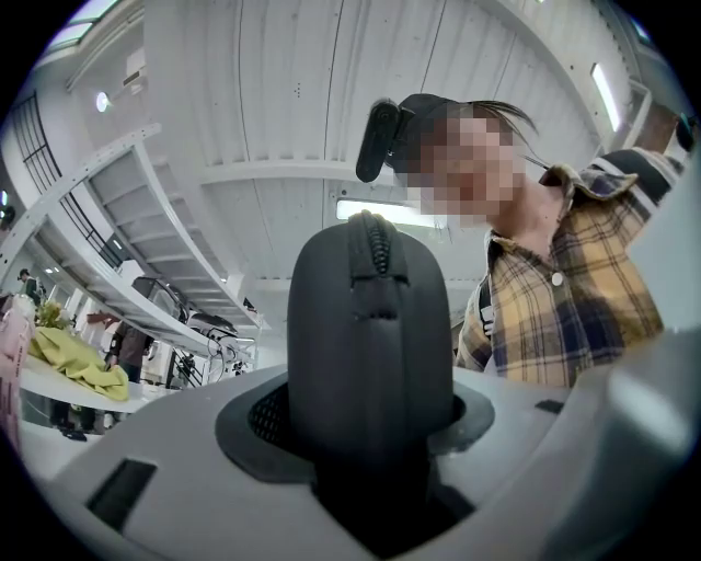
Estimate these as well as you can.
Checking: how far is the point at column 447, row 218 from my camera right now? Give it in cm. ~189.9 centimeters
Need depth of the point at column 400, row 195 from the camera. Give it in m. ~1.734 meters
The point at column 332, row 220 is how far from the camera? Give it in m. ~1.910 meters
